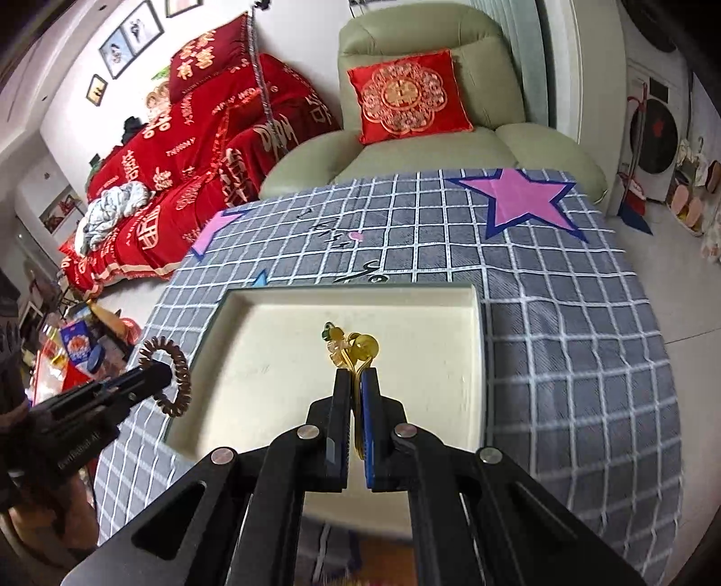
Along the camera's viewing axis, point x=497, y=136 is 71.4 cm out.
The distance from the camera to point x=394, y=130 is 80.3 cm.
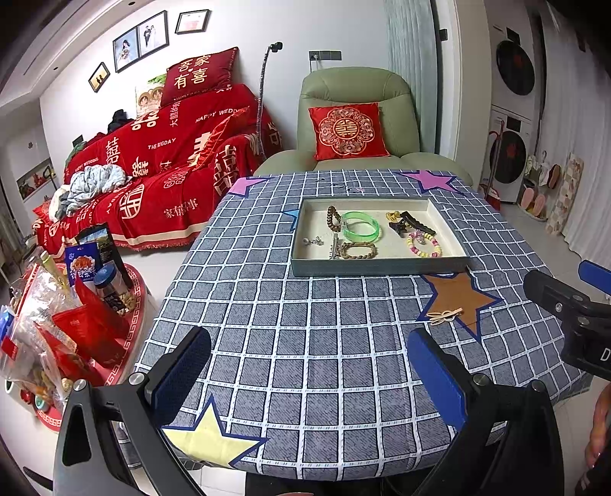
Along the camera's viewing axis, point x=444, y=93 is 103.0 cm out.
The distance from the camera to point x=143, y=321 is 56.8 cm.
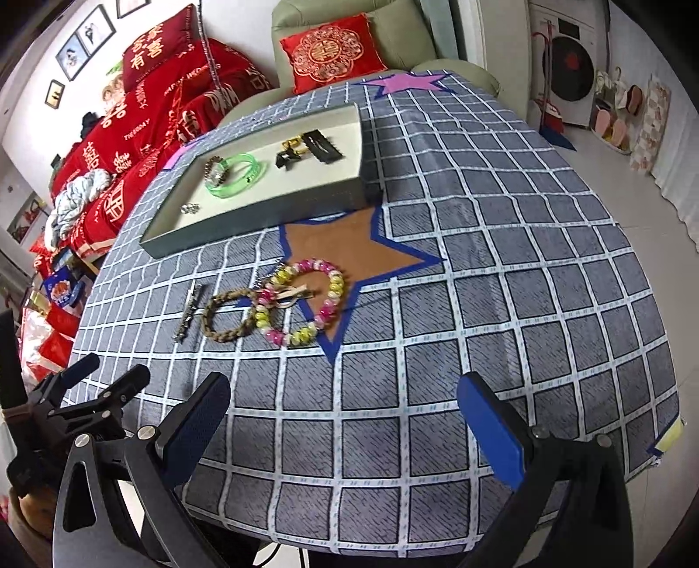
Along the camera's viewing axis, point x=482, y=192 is 20.7 cm out.
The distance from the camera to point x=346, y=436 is 14.3 cm.
